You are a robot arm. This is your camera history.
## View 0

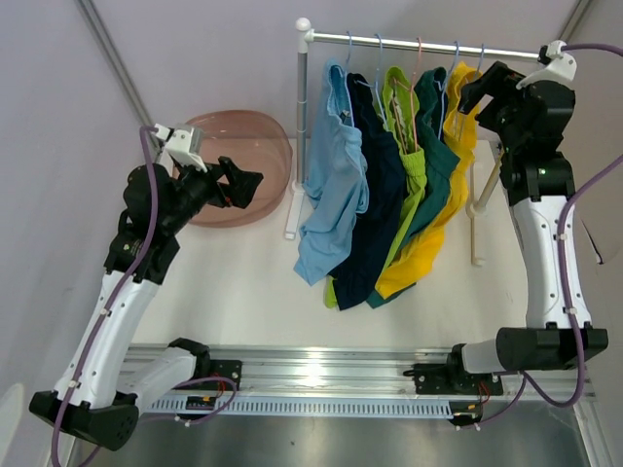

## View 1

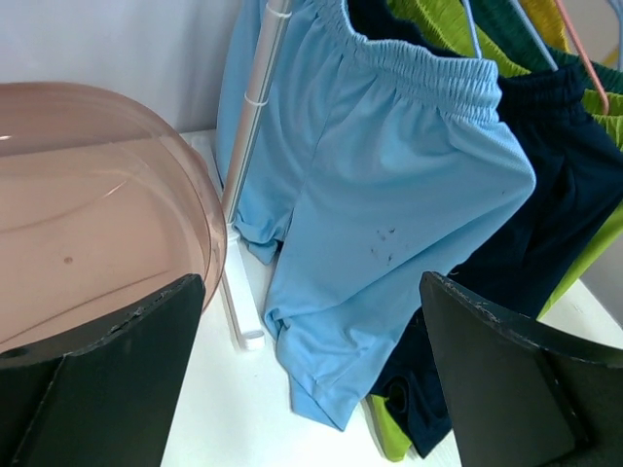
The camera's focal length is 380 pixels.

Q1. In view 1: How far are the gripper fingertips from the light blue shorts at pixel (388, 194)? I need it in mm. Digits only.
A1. 266

